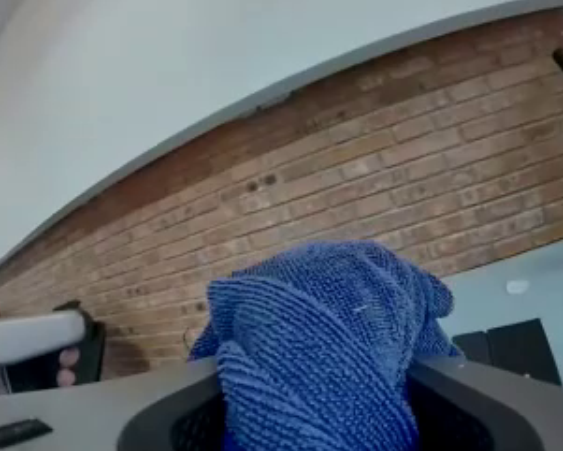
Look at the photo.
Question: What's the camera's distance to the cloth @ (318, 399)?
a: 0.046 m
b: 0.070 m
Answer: b

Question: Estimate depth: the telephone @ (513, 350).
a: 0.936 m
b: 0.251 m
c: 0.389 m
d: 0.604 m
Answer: b

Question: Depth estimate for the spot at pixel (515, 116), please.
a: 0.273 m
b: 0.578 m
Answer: b

